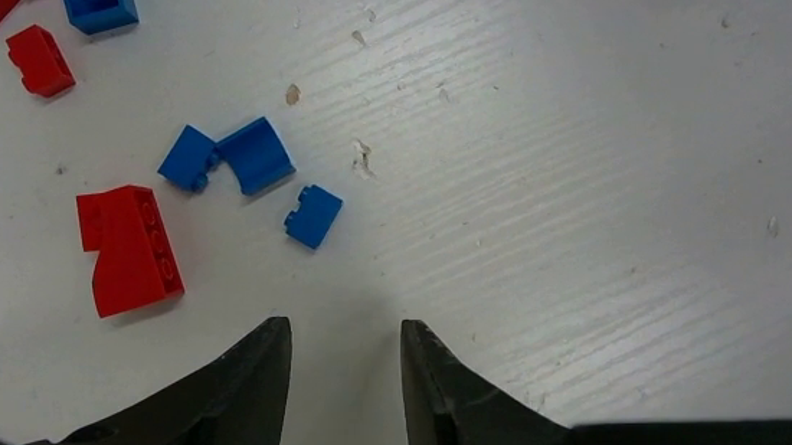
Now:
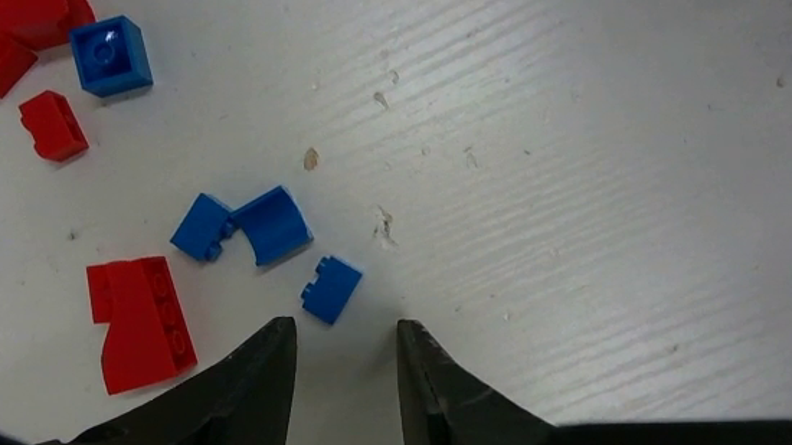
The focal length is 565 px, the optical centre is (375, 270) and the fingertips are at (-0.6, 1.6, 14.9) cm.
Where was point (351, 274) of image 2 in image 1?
[332, 203]
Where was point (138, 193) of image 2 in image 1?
[125, 128]
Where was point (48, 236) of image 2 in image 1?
[36, 171]
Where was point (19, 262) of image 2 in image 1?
[7, 196]
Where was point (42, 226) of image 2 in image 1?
[30, 161]
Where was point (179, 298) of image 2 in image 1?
[166, 228]
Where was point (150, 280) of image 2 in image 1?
[139, 207]
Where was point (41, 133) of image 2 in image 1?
[28, 67]
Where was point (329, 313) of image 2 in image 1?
[311, 239]
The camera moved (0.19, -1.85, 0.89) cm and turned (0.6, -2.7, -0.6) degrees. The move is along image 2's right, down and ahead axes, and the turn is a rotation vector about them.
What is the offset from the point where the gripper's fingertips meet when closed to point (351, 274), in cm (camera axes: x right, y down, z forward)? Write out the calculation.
In image 1: (332, 203)
Lens distortion: small
Without the rotation = (332, 203) rotated by (-0.6, 2.7, 0.6) degrees = (359, 209)
Shift in y = 209 - 274 = -65 px
Pixels from centre = 209 - 270 = -61 px
Depth = (focal length * move down - pixels from centre * move ahead) / shift = (565 * (-1.85) - (-61) * 0.89) / (-65) = (-1045.25 - (-54.29)) / (-65) = -990.96 / (-65) = 15.2 cm
Right of the camera = (x - centre x) * depth / focal length = (351 - 375) * 15.2 / 565 = -0.6 cm
Down from the camera = (y - centre y) * depth / focal length = (274 - 270) * 15.2 / 565 = 0.1 cm
Offset = (right, down, depth) - fingertips = (-0.6, 0.1, 15.2) - (-0.6, 1.6, 14.9) = (0.0, -1.5, 0.3) cm
If I closed now, would that point be between the fingertips? maybe
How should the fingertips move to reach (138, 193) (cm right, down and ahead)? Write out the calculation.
In image 1: (125, 128)
Lens distortion: small
Without the rotation = (125, 128) rotated by (-0.6, 2.7, 0.6) degrees = (158, 135)
Shift in y = 135 - 193 = -58 px
Pixels from centre = 135 - 270 = -135 px
Depth = (focal length * move down - pixels from centre * move ahead) / shift = (565 * (-1.85) - (-135) * 0.89) / (-58) = (-1045.25 - (-120.15)) / (-58) = -925.1 / (-58) = 16.0 cm
Right of the camera = (x - centre x) * depth / focal length = (138 - 375) * 16.0 / 565 = -6.7 cm
Down from the camera = (y - centre y) * depth / focal length = (193 - 270) * 16.0 / 565 = -2.2 cm
Offset = (right, down, depth) - fingertips = (-6.7, -2.2, 16.0) - (-0.6, 1.6, 14.9) = (-6.1, -3.8, 1.1) cm
If I closed now, would that point be between the fingertips? no
